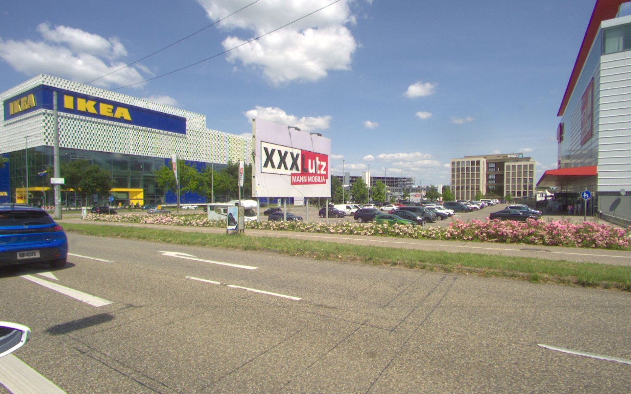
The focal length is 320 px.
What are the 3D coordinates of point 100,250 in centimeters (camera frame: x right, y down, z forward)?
(-706, 149, 1059)

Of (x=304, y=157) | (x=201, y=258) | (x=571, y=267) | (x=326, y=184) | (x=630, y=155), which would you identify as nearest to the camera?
(x=571, y=267)

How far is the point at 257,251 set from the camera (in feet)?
34.1

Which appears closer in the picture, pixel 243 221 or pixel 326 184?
pixel 243 221

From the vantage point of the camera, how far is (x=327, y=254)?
9.02 metres

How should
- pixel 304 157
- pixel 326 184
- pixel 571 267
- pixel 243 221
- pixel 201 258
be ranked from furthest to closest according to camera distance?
pixel 326 184, pixel 304 157, pixel 243 221, pixel 201 258, pixel 571 267

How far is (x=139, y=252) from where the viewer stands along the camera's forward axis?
1006 centimetres

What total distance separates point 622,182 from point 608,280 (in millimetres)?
48721

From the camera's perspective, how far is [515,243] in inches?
433

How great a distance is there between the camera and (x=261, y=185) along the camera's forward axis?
59.8ft

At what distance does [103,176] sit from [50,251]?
79.0 metres

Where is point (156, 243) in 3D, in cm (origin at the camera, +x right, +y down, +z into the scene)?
(-620, 150, 1256)

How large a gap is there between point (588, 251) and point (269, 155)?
578 inches

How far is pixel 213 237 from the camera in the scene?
12.2 meters

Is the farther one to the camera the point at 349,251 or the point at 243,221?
the point at 243,221

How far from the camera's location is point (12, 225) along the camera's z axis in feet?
20.9

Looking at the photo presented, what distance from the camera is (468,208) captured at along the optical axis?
61.4 m

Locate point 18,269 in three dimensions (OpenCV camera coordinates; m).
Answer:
(-6.74, 1.45, 7.31)

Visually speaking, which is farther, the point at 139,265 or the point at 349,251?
the point at 349,251

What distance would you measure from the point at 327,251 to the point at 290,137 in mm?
12414

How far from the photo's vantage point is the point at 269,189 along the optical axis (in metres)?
18.8

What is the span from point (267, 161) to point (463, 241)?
1125 cm

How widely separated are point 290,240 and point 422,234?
5407mm
